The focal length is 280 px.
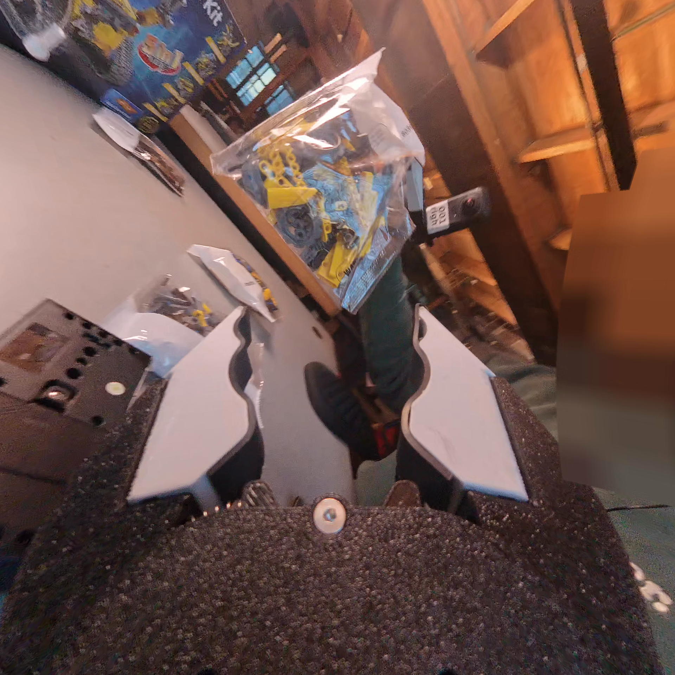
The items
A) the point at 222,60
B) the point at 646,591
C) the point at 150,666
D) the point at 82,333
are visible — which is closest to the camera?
the point at 150,666

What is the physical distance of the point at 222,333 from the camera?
0.362ft

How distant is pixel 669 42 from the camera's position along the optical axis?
1.951 m

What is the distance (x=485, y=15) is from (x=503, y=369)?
4.450 metres

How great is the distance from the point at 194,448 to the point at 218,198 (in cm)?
64.3

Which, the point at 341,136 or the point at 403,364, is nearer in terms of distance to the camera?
the point at 341,136

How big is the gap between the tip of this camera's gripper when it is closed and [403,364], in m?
0.354

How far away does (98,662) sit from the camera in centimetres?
3.7

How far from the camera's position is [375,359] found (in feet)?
1.586

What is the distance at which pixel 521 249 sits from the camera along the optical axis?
4.007m

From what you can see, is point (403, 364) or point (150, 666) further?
point (403, 364)

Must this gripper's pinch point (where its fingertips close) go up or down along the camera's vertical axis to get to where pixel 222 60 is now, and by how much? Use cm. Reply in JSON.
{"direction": "up", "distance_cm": 42.4}

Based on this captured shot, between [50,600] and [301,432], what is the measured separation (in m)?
0.280

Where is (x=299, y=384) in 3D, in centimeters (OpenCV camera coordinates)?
(-5.2, 6.5, 39.3)

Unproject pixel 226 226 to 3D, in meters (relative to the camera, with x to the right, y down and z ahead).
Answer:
(-0.216, -0.216, 0.554)

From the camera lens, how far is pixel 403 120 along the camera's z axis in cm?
24.9

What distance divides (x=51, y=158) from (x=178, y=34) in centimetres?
29.3

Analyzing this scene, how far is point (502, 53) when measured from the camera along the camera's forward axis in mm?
3039

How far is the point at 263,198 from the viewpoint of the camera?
0.744 feet

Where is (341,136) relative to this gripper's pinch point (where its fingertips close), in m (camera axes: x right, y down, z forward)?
(0.004, -0.149, 0.077)

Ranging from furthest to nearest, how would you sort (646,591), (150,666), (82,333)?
(646,591)
(82,333)
(150,666)

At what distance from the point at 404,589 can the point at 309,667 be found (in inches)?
0.63

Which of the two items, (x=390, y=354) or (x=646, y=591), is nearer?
(x=646, y=591)

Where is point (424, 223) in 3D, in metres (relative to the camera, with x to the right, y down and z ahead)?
(0.109, -0.143, 0.354)

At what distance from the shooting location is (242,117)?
4.414 meters

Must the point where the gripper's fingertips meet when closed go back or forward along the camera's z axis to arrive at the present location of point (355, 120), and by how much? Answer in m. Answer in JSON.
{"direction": "forward", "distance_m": 0.078}

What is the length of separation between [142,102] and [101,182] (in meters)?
0.255
